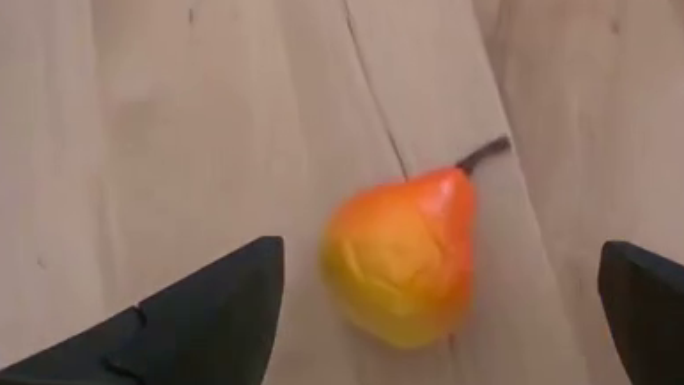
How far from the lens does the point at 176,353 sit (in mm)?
69

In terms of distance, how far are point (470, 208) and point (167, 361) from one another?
0.06 m

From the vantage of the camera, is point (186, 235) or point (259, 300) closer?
point (259, 300)

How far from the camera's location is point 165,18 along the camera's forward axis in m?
0.14

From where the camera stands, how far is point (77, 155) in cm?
14.3

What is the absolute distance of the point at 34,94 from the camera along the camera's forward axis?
5.79 inches

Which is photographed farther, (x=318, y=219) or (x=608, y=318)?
(x=318, y=219)

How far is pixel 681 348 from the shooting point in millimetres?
77

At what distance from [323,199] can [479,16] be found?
56 millimetres

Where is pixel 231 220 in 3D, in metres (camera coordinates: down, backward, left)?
(0.006, -0.134, 0.025)

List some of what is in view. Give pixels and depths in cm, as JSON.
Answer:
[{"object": "pear", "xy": [403, 259], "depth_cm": 9.7}]

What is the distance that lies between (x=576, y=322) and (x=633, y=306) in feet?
0.10

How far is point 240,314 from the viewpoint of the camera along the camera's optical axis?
8.8 cm

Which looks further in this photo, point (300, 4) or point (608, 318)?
point (300, 4)

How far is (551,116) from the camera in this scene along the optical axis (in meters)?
0.12

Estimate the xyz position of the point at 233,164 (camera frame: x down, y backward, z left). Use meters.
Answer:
(-0.007, -0.136, 0.025)

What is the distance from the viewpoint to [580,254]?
120mm
